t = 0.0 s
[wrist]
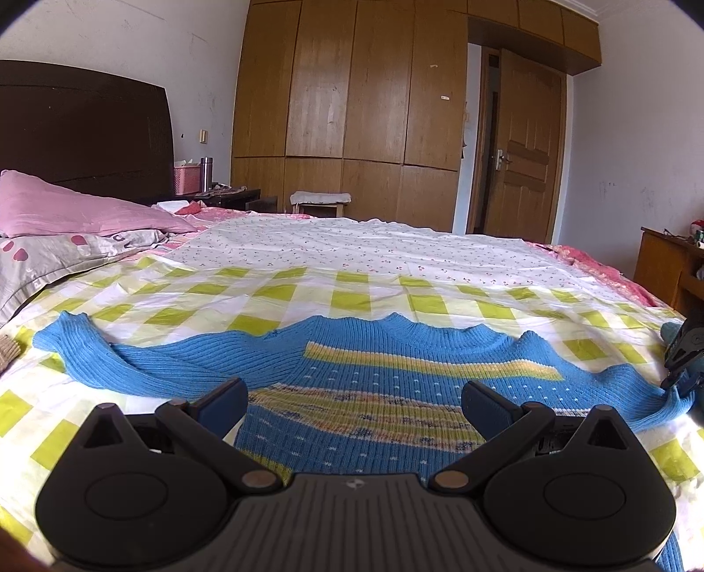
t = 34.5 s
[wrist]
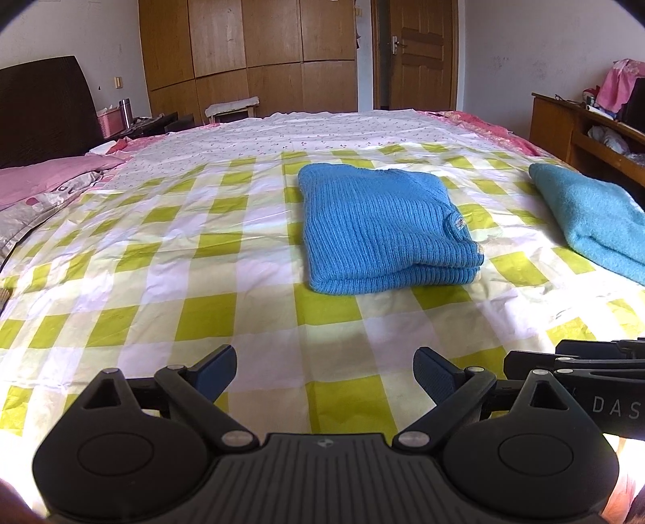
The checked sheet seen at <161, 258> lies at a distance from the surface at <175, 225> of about 0.08 m.
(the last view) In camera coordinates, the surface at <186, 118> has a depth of 1.56 m.
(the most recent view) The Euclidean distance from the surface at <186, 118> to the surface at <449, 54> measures 2.55 m.
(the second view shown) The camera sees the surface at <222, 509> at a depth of 0.04 m.
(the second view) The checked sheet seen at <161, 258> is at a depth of 0.32 m.
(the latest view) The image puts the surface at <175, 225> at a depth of 0.38 m.
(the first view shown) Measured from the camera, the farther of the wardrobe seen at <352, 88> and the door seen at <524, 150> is the door.
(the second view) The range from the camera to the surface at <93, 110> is 1.02 m.
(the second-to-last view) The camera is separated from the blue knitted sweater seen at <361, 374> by 0.30 m.
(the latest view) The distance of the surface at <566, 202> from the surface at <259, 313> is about 0.43 m.
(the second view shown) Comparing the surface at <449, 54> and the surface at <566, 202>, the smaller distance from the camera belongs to the surface at <566, 202>.
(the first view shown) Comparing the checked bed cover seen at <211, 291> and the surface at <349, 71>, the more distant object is the surface at <349, 71>.
